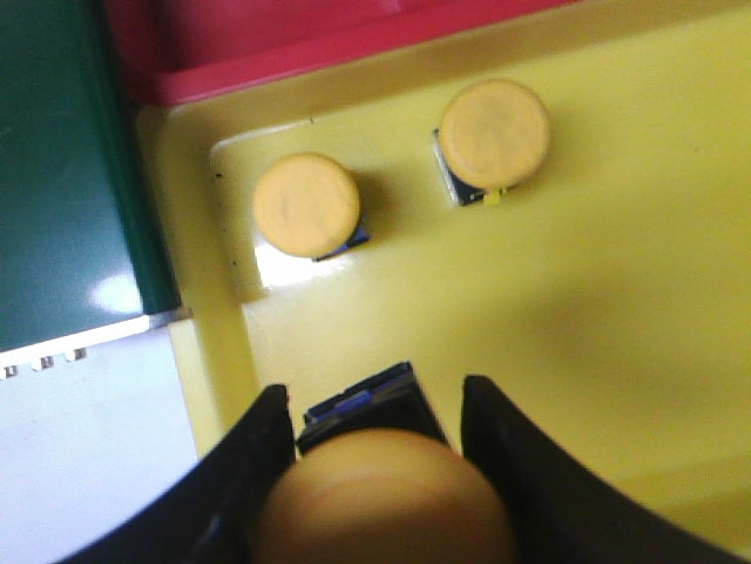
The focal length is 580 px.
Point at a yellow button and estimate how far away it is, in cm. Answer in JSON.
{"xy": [306, 200], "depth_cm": 20.2}
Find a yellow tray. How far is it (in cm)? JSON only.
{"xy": [593, 290], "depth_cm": 26.8}
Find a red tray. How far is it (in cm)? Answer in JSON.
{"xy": [185, 49], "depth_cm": 27.7}
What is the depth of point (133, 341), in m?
0.286
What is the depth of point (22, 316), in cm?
21.5
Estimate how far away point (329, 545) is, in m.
0.079
